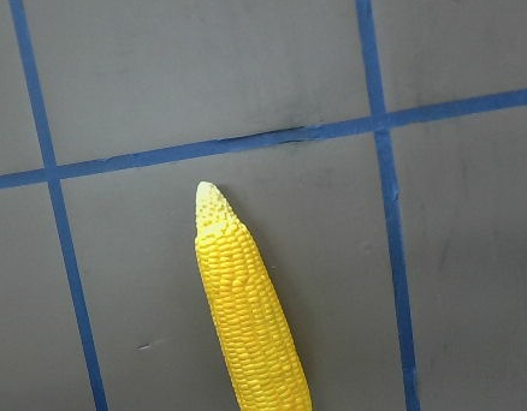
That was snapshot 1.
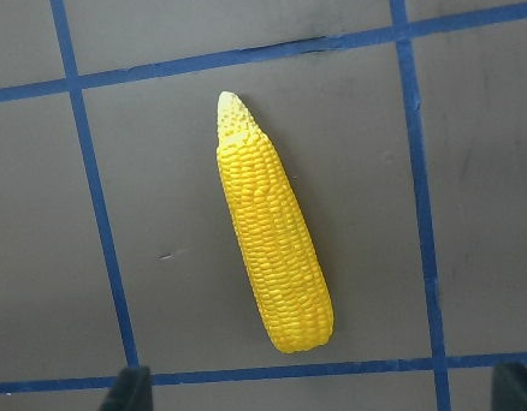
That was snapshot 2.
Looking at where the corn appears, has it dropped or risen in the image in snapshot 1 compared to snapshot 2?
Dropped
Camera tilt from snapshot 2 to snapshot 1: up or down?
Up
